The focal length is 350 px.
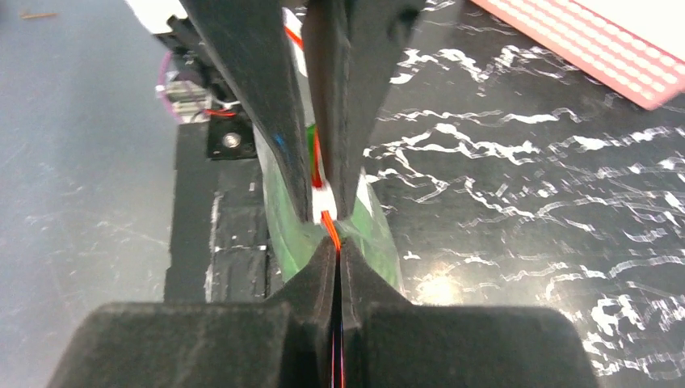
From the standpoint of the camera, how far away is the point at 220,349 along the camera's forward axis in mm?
31

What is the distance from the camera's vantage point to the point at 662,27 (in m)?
0.423

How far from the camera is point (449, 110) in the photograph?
16.87 inches

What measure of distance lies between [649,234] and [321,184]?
40.7 cm

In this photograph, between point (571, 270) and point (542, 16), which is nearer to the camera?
point (571, 270)

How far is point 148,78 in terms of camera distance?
0.491 meters

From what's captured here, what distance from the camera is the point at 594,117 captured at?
407 mm

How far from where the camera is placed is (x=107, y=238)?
0.429 metres

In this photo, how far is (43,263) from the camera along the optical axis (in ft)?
1.405

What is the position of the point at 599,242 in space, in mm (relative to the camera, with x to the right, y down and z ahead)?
(272, 47, 368)

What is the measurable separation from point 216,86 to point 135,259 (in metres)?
0.227

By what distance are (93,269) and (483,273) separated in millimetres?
454

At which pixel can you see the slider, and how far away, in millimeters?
[321, 199], 131 millimeters

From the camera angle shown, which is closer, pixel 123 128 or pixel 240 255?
pixel 240 255

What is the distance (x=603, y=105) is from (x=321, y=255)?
44.7 centimetres

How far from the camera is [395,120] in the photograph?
1.419ft

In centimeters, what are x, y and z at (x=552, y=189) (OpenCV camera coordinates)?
(23.4, -0.9, 38.8)
